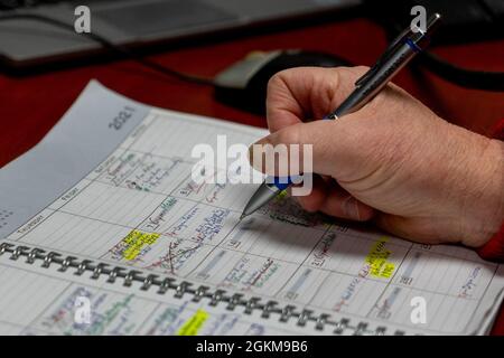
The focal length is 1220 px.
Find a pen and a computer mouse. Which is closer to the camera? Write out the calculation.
Pen: pixel (361, 94), depth ≈ 61.6 cm
Computer mouse: pixel (259, 74), depth ≈ 75.9 cm
Comparison: 61.6 < 75.9
Answer: pen
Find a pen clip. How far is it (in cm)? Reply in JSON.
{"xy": [400, 40], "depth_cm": 61.6}
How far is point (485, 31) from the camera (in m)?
0.859
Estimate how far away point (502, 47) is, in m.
0.854
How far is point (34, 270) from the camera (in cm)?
59.5
